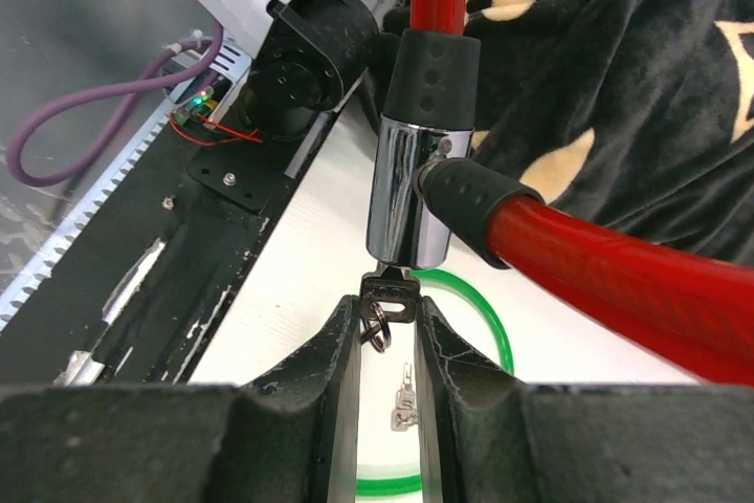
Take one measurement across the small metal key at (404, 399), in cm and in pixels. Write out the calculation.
Real span ≈ 5.8 cm
Endpoints: (404, 364), (404, 431)
Span in the image = 431 − 364 = 67 px
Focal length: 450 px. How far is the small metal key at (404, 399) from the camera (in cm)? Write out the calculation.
Distance = focal length × real span / span in the image = 450 × 5.8 / 67 = 39.0 cm
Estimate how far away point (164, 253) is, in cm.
35.5
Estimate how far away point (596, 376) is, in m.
0.52
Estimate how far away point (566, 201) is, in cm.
41.3
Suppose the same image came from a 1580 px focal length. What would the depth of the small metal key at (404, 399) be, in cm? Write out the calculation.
Distance = focal length × real span / span in the image = 1580 × 5.8 / 67 = 136.8 cm
